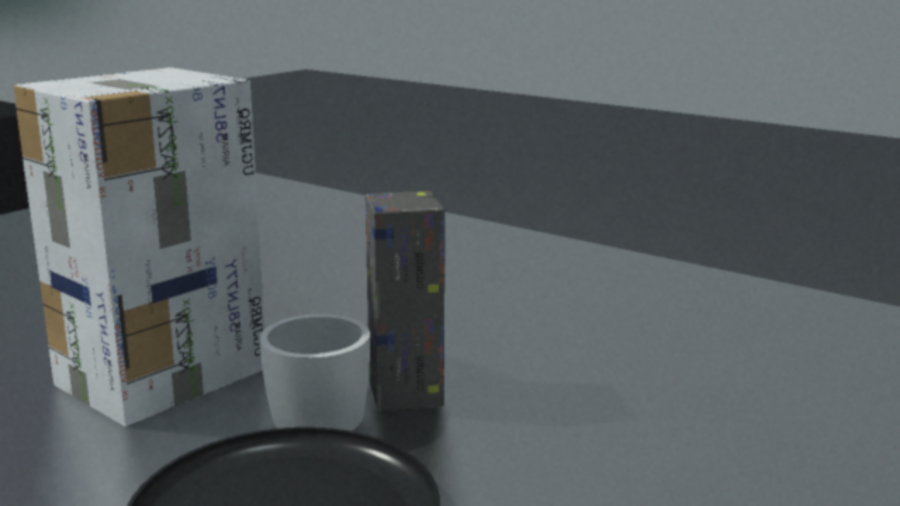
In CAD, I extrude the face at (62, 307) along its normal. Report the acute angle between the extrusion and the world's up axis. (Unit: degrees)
90
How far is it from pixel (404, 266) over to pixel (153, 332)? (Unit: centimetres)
15.6
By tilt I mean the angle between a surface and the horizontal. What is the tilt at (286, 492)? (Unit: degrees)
0
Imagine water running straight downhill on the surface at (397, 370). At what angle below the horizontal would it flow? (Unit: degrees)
90
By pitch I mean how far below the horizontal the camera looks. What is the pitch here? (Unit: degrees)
18
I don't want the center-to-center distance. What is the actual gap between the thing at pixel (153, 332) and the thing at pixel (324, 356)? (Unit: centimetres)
4.5
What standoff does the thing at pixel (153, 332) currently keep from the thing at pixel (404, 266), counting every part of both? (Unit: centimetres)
7.3
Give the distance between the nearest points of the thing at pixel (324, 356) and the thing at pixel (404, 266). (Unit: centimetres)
0.4
